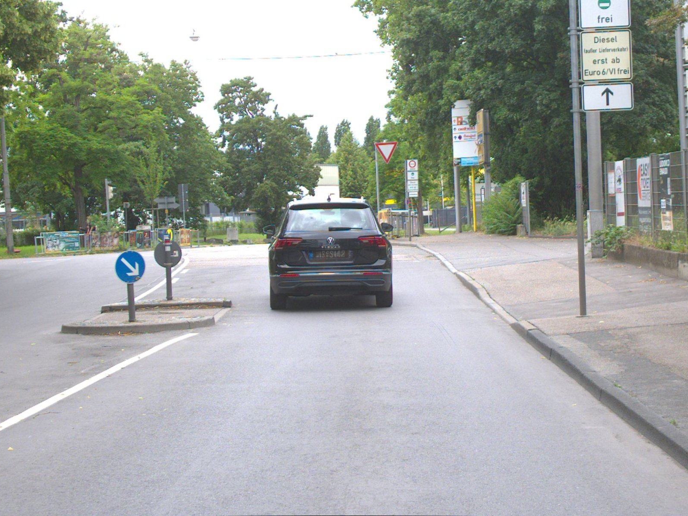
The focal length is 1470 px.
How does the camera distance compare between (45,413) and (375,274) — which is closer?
(45,413)

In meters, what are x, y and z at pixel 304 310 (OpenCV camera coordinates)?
(-0.57, 0.76, 21.35)

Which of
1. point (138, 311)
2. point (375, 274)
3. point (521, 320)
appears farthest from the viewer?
point (138, 311)

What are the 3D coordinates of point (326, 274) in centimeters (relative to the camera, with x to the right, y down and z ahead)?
(-24, 23, 2052)

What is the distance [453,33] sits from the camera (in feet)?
183

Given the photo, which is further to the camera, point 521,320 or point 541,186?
point 541,186

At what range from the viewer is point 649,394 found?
11.2 meters

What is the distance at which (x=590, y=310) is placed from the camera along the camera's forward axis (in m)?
19.3

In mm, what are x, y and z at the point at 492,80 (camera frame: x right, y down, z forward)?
(5205, -6206, 51797)

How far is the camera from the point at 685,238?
23.0 m

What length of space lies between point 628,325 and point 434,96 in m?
47.2

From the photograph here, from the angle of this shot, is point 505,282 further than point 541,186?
No

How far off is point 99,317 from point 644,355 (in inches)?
397

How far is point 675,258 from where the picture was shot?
2299cm

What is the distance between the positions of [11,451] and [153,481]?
5.25 ft

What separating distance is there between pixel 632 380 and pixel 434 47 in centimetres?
4478

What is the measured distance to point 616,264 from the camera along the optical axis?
86.9 ft

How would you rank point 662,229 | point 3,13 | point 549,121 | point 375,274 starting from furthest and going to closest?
point 549,121
point 3,13
point 662,229
point 375,274

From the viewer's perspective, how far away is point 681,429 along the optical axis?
9589mm

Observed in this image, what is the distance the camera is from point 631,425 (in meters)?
10.5

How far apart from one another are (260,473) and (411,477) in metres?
0.93

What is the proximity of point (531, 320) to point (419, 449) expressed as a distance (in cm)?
959

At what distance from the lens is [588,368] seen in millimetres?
13094
